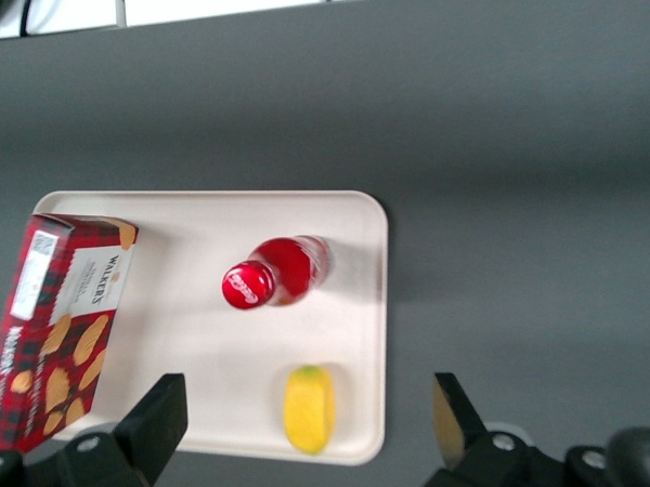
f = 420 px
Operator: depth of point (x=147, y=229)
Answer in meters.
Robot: 0.443 meters.
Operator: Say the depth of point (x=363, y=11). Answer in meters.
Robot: 0.410 meters.
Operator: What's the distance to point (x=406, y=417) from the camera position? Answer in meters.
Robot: 0.409 meters.
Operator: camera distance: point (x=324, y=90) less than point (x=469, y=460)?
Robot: No.
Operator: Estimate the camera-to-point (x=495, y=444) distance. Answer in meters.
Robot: 0.094 meters.
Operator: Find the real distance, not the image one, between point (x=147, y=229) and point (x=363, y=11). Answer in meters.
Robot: 0.315 meters.
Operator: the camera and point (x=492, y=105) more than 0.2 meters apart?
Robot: Yes.
